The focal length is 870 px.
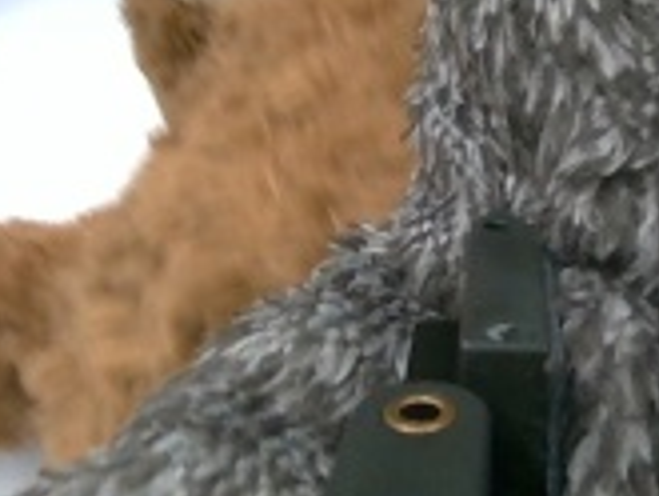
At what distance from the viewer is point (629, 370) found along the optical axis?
0.076 meters

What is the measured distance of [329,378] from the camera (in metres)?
0.093

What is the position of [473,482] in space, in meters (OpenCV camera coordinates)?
(0.010, 0.017, 0.062)

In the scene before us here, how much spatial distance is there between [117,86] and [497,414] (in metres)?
0.258

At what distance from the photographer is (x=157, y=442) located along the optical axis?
0.090 m

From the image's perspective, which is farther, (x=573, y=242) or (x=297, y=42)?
(x=297, y=42)

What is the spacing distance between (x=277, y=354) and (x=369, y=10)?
0.330 feet

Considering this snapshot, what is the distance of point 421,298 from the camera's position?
98 mm

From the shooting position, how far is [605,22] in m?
0.089

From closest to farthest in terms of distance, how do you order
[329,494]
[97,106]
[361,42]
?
1. [329,494]
2. [361,42]
3. [97,106]

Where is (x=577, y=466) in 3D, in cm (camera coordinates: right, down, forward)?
(2.2, 1.9, 7.5)

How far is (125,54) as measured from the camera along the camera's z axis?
0.317 meters

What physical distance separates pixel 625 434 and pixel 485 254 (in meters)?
0.023

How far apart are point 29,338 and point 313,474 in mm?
122

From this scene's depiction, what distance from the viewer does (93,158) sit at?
288 mm

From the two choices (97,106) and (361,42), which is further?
(97,106)

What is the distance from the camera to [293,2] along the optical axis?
183 mm

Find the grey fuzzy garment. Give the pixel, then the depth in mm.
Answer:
[617, 394], 76 mm
